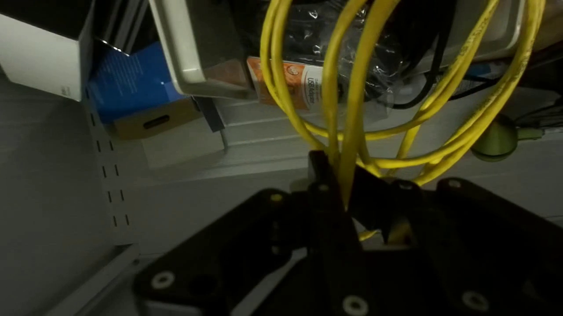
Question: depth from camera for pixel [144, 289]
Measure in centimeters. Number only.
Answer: 7.7

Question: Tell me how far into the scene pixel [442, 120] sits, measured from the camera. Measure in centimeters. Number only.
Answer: 39.9

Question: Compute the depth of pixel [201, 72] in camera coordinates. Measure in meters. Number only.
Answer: 0.215

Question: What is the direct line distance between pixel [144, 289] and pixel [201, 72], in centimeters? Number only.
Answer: 16.6

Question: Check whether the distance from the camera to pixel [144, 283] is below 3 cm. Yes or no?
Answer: no

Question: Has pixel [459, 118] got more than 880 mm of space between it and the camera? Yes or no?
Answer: no

